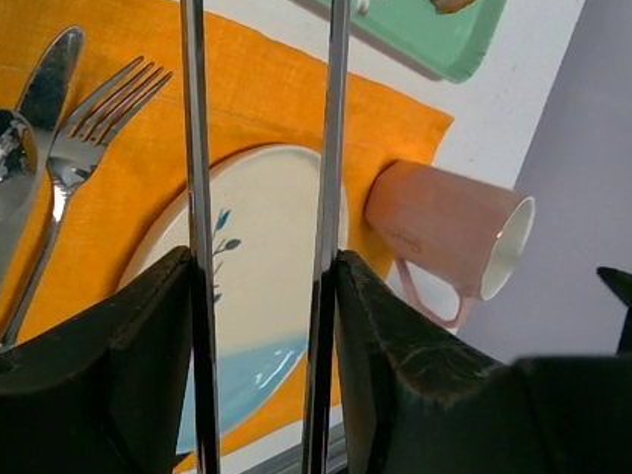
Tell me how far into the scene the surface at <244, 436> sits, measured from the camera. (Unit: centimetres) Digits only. 46
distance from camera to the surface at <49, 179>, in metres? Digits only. 0.24
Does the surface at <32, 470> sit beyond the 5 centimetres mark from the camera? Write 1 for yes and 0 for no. 1
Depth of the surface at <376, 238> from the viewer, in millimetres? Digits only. 510
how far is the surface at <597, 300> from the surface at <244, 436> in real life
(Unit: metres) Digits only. 0.57
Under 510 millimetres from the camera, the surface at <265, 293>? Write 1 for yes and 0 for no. 1
